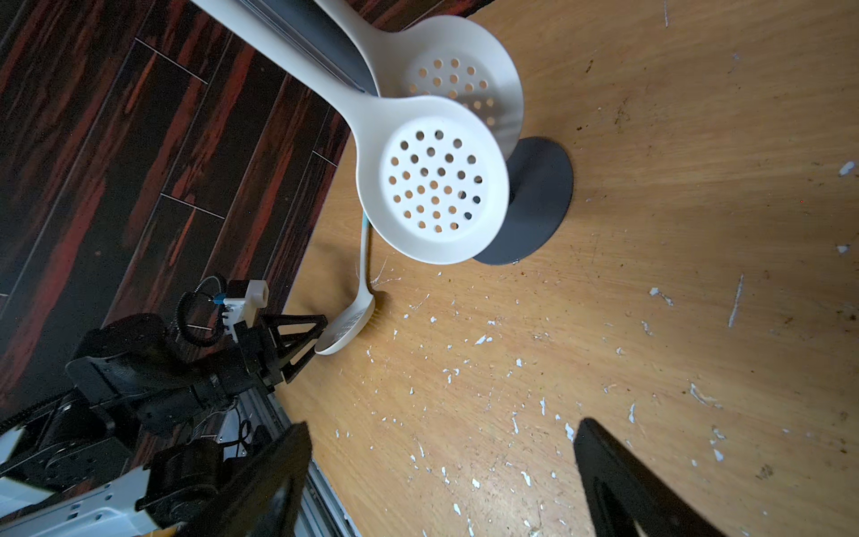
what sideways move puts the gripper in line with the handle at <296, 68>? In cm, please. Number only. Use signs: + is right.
-7.7
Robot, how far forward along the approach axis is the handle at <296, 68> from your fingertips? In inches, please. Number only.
5.1
